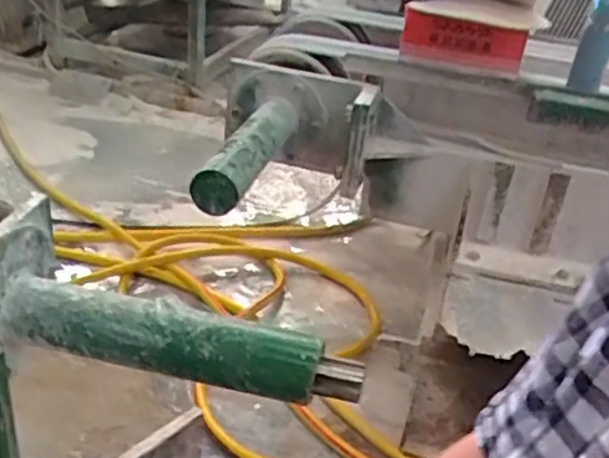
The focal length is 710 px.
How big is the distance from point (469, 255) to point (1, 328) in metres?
1.02

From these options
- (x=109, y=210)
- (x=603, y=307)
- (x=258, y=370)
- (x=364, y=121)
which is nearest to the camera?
(x=603, y=307)

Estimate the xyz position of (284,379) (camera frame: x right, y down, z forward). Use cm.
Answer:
(-2.4, 18.1, 84.9)

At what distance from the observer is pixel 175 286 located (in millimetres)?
2059

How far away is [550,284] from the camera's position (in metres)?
1.52

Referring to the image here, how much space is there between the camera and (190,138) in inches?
109.17

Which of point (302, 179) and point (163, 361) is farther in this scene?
point (302, 179)

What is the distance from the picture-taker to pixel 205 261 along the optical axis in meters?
2.13

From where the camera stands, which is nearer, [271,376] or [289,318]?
[271,376]

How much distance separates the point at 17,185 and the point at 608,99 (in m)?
1.83

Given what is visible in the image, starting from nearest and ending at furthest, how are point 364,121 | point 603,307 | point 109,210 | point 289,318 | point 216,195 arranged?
point 603,307 → point 216,195 → point 364,121 → point 289,318 → point 109,210

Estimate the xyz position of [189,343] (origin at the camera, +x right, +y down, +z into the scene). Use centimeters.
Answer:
(-14.0, 13.9, 85.6)

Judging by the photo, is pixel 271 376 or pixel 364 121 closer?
pixel 271 376

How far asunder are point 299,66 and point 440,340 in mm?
651

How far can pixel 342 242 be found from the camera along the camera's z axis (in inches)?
93.56

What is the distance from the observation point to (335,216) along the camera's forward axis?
2665 millimetres

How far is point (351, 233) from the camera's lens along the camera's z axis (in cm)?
246.1

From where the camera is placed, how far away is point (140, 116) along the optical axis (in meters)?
2.87

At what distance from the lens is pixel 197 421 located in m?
1.10

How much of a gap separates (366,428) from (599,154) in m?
0.79

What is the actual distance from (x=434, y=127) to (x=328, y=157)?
293 millimetres

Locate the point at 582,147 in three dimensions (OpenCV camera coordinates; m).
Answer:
(0.585, -0.172, 1.493)

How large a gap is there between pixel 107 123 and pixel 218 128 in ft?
1.50
